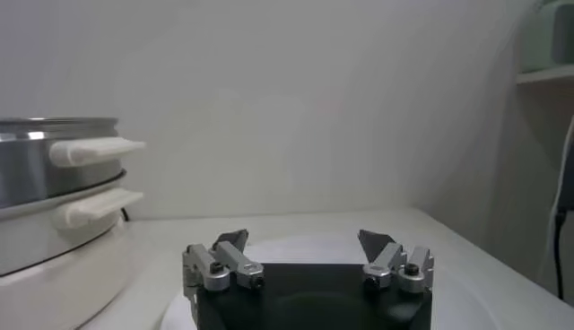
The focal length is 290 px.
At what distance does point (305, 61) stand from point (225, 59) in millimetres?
163

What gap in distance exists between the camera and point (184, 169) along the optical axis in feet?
2.076

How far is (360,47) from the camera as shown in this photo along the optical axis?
0.605 metres

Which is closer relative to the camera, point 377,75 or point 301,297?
point 301,297

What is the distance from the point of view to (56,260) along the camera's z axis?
11.03 inches

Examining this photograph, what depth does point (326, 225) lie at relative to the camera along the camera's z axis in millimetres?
591

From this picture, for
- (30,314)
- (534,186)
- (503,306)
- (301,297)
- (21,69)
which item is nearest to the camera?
(301,297)

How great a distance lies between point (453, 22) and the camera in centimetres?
60.7

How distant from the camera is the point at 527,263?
2.353ft

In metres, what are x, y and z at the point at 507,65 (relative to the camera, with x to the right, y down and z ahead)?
(0.469, -0.219, 0.629)

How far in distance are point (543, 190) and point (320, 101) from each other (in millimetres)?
569

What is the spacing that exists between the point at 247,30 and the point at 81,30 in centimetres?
33.2

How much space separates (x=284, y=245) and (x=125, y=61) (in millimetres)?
489

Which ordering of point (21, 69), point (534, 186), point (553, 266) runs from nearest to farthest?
point (553, 266)
point (21, 69)
point (534, 186)

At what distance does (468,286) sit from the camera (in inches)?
12.24

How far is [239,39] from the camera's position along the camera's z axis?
59.0cm

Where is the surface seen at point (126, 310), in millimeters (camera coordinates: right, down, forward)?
(-192, 169, 340)

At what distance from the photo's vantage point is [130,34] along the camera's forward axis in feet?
1.912

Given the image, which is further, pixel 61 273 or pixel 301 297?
pixel 61 273

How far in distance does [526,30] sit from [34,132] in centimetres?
84.6

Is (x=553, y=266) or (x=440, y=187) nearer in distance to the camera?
(x=553, y=266)

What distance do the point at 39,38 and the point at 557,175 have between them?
3.815 ft

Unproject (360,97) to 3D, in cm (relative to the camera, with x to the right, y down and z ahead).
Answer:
(14.8, -14.7, 62.4)
